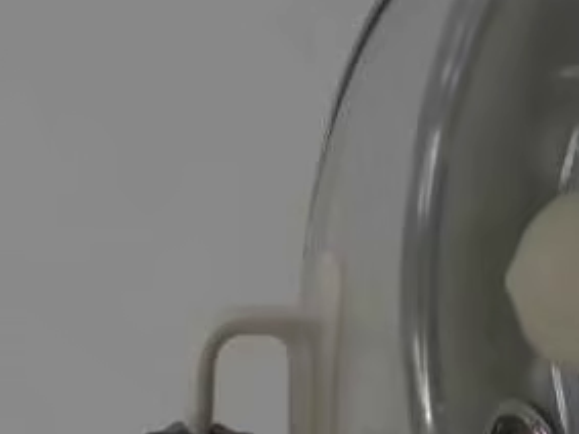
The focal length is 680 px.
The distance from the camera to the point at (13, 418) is 43 cm.
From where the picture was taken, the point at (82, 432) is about 43 cm away.
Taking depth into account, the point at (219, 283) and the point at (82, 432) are 14 cm apart.
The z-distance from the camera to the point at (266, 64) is 51 cm.
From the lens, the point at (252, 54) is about 50 cm away.
